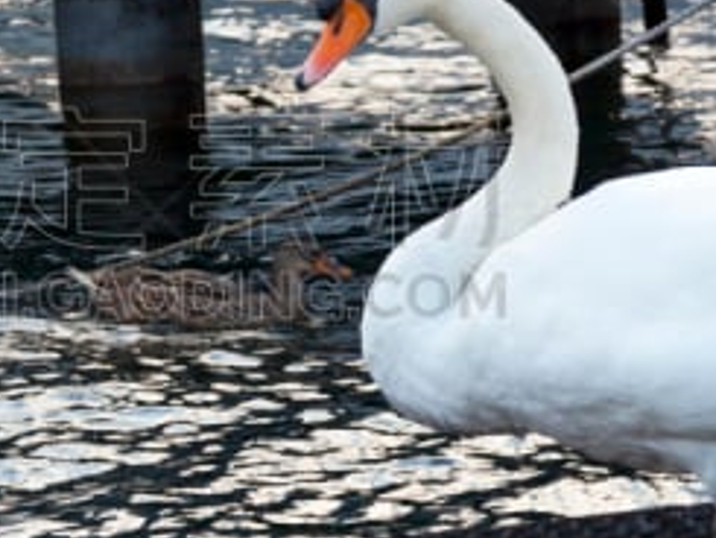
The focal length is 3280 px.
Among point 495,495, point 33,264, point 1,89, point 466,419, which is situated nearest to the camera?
point 466,419

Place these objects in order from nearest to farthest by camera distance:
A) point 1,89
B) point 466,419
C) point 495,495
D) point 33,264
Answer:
1. point 466,419
2. point 495,495
3. point 33,264
4. point 1,89

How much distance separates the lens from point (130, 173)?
11204mm

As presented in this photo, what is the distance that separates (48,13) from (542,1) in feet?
8.10

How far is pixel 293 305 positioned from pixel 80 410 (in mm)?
1020

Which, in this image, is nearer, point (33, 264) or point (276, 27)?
point (33, 264)

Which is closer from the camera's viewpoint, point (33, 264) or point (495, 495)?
point (495, 495)

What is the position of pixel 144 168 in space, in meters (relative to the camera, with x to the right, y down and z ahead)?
(-0.74, -0.35, 11.28)

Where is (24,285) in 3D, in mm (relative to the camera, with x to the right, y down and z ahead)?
(-991, 48, 9718)

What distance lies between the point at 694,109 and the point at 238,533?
5.12 meters

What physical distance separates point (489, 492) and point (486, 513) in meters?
0.15

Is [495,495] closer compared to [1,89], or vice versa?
[495,495]

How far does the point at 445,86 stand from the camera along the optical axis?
1261 centimetres

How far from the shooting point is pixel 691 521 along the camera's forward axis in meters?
5.96

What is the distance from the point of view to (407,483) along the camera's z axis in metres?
7.76

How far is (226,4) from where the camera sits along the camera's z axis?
48.3 ft

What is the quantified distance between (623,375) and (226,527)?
2613mm

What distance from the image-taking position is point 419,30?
1378 centimetres

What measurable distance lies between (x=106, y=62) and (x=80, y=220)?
3.37 ft

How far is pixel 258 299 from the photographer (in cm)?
917

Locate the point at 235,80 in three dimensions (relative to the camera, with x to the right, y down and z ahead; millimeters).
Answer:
(-481, -740, 12852)

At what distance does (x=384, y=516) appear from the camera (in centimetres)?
752

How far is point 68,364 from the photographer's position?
28.7 feet
